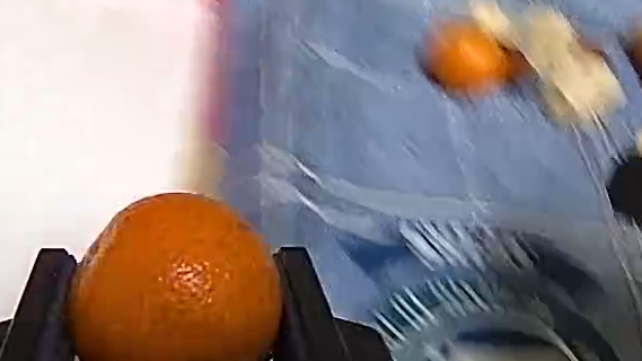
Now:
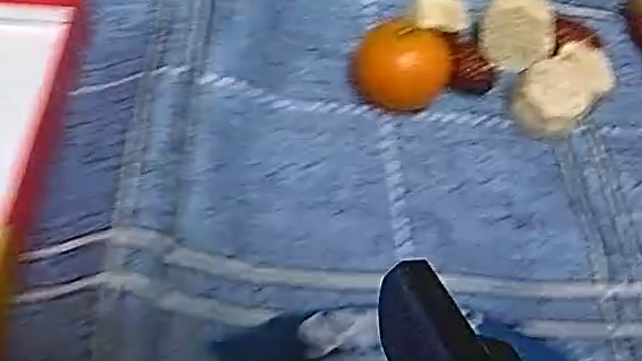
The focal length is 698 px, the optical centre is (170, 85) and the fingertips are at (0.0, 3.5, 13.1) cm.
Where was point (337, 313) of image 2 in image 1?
[429, 225]
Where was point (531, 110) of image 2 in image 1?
[556, 102]
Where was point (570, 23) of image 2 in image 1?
[583, 42]
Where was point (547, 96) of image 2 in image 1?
[568, 94]
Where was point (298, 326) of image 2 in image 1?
[400, 230]
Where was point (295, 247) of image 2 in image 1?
[390, 176]
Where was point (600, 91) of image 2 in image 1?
[609, 97]
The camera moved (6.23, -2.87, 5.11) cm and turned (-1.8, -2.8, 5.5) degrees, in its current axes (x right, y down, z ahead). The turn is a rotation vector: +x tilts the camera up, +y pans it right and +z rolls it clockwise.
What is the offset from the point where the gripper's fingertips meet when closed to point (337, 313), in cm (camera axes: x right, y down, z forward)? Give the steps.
Same point in image 1: (429, 225)
Lens distortion: too large to triangulate
Depth: about 18.3 cm
Right of the camera: about 4.7 cm
Down from the camera: about 6.3 cm
Offset = (right, down, depth) - fingertips = (4.7, 6.3, 18.3) - (0.0, 3.5, 13.1) = (4.7, 2.8, 5.2) cm
If I closed now, would that point be between the fingertips? no
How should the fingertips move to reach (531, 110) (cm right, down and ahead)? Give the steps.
Same point in image 1: (556, 102)
Lens distortion: too large to triangulate
Depth: about 22.2 cm
Right of the camera: about 12.7 cm
Down from the camera: about 0.9 cm
Offset = (right, down, depth) - fingertips = (12.7, 0.9, 22.2) - (0.0, 3.5, 13.1) = (12.7, -2.6, 9.1) cm
If I closed now, would that point be between the fingertips? no
